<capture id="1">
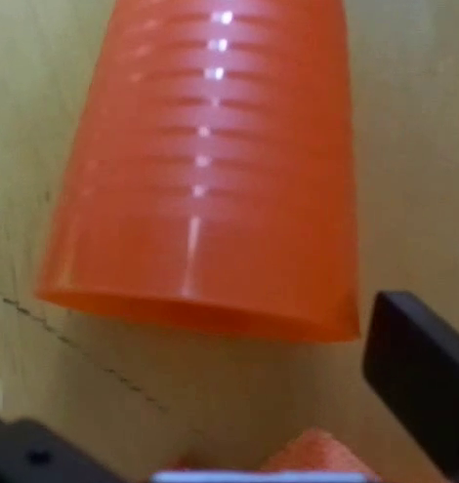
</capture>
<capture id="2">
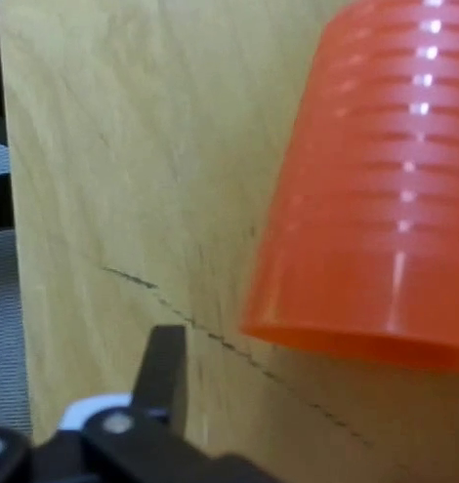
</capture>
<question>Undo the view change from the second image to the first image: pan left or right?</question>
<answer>left</answer>
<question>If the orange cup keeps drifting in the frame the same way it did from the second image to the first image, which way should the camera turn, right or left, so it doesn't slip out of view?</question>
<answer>left</answer>
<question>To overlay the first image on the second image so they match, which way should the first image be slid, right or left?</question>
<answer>right</answer>
